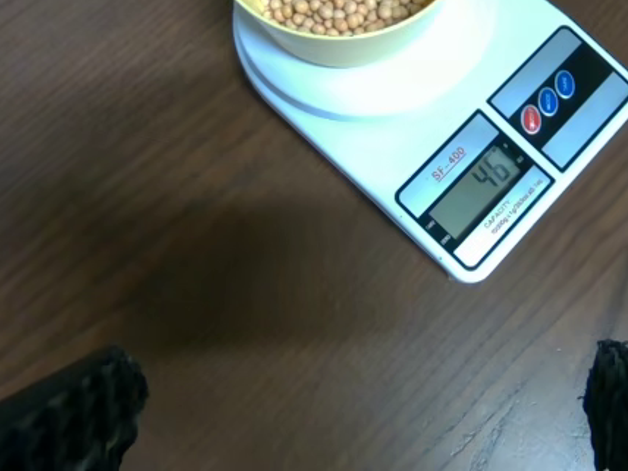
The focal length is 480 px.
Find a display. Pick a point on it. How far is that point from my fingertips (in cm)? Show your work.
Where the fingertips would meet: pixel (364, 376), depth ~ 9.5 cm
Display: pixel (492, 176), depth ~ 24.8 cm
Ahead = object depth - fingertip depth = 24.8 - 9.5 = 15.3 cm
Right of the fingertips ~ 6.5 cm
Down from the fingertips ~ -5.0 cm
Distance = sqrt(ahead**2 + right**2 + down**2) = sqrt(15.3**2 + 6.5**2 + (-5.0)**2) = 17.4 cm
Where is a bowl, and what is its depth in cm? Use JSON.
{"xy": [374, 43], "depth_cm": 20.5}
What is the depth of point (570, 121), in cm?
25.8
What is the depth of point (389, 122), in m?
0.25
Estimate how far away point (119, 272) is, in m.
0.25
